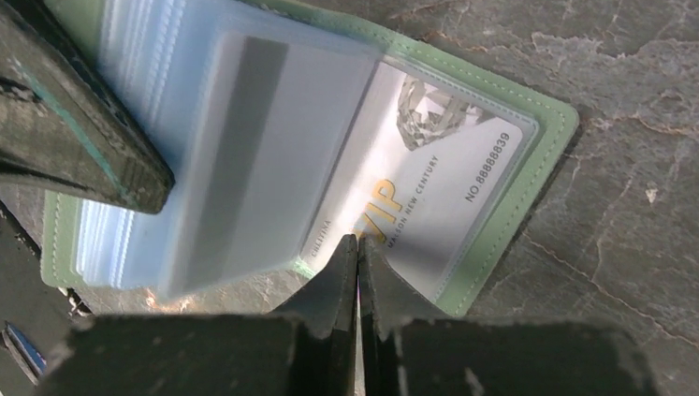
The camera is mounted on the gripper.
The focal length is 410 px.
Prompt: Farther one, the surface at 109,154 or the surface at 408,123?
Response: the surface at 408,123

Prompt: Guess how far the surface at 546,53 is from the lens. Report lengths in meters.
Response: 0.127 m

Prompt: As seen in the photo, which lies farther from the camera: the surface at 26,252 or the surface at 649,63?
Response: the surface at 26,252

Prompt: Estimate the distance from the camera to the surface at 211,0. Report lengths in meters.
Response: 0.088 m

